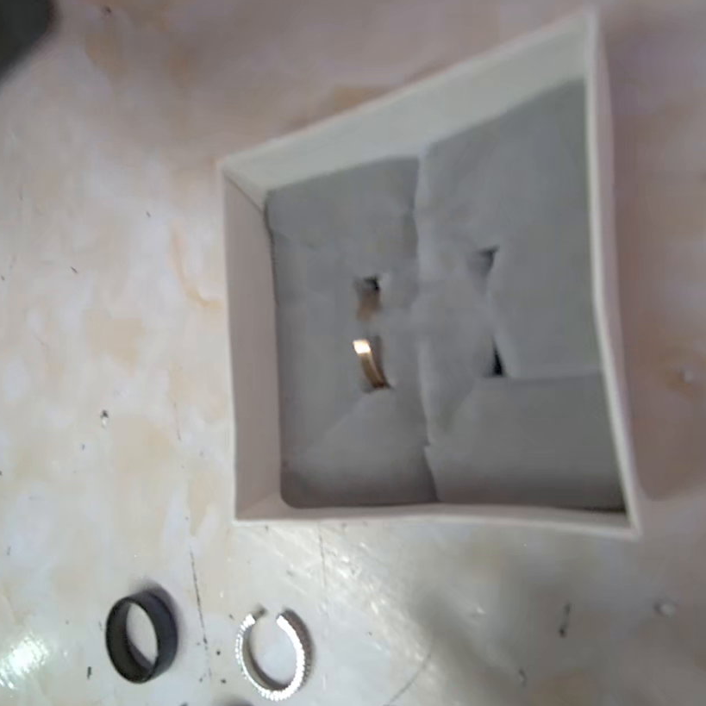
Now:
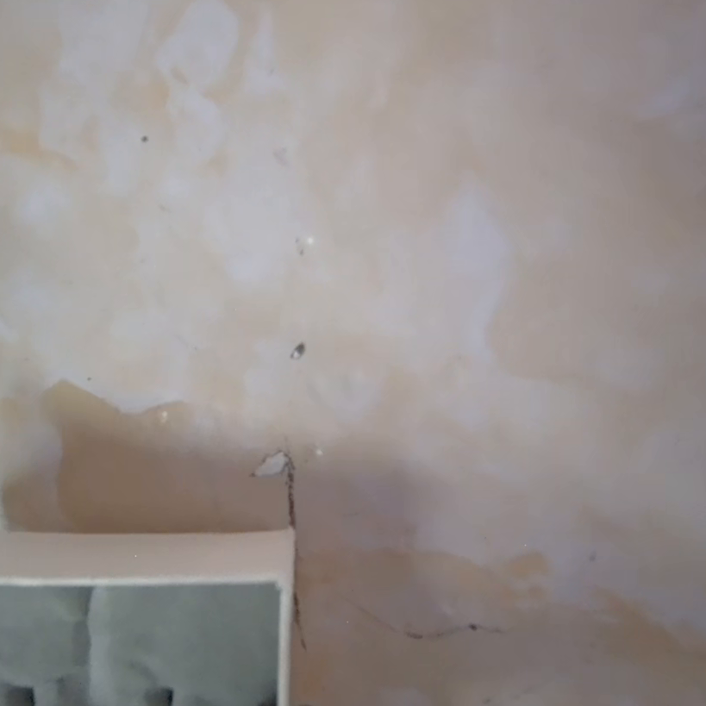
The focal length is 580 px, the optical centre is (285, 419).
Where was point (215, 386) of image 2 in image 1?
[468, 33]
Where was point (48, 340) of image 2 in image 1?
[323, 62]
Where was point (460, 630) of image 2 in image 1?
out of view
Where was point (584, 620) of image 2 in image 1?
out of view
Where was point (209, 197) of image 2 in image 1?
out of view
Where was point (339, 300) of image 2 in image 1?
out of view
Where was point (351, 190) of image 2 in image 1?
out of view
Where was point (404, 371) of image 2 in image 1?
out of view
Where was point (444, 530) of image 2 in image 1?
out of view
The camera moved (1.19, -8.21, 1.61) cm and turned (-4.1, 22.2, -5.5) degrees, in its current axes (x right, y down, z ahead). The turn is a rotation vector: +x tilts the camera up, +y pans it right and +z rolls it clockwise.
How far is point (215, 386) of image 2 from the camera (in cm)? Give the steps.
Match in image 1: (468, 33)
Lens distortion: small, but non-square pixels can throw off triangulation
Depth by eye ≈ 11.5 cm
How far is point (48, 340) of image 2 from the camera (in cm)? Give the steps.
Match in image 1: (323, 62)
Lens distortion: small, but non-square pixels can throw off triangulation
Depth by eye ≈ 12.1 cm
